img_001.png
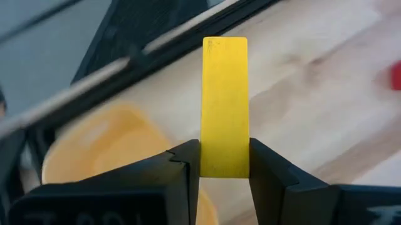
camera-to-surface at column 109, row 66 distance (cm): 25
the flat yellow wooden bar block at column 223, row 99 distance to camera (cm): 10
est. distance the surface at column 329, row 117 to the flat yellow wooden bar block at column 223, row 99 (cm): 18
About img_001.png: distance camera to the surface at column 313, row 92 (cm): 24
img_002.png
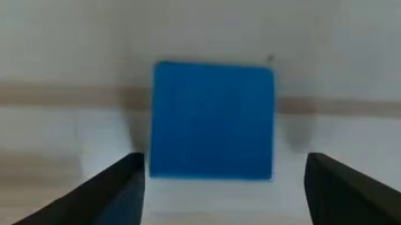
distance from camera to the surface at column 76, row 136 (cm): 10
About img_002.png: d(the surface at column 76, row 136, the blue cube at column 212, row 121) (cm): 4
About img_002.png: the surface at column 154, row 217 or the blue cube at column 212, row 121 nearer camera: blue cube at column 212, row 121
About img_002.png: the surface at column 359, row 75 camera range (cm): 10
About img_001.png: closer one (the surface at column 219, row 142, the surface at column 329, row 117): surface at column 219, row 142
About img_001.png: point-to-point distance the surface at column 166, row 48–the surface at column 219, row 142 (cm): 20
